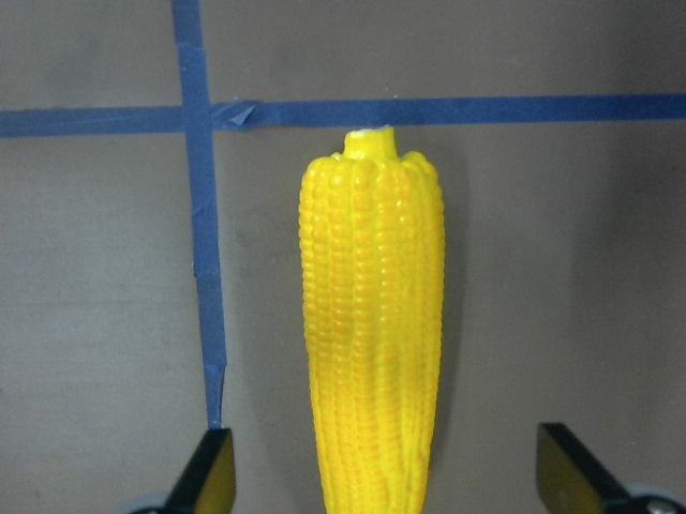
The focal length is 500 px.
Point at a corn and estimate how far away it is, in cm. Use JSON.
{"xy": [372, 235], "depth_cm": 16.2}
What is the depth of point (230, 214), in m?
0.201
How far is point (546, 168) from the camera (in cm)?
20.3
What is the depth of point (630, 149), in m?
0.203
